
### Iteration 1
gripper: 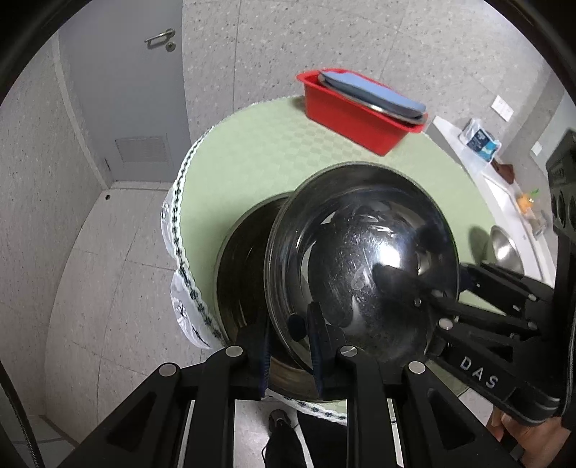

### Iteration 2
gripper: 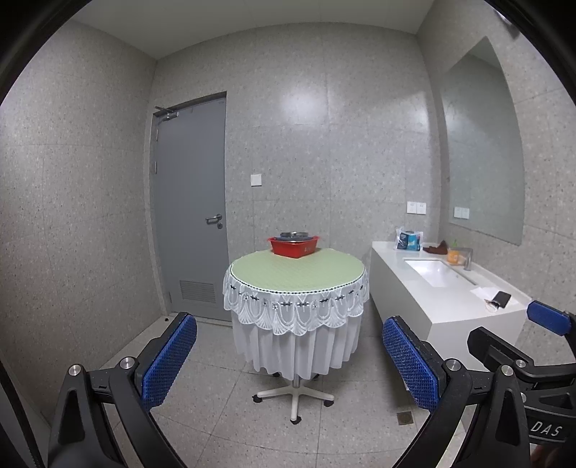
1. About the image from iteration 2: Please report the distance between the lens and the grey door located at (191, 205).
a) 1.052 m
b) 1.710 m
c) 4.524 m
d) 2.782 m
b)
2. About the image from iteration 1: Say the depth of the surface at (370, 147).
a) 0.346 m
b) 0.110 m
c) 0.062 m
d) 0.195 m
a)
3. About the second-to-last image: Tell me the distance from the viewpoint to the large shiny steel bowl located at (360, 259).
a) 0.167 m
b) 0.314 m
a)
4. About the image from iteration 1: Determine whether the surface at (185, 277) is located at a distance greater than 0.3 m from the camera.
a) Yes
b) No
b)
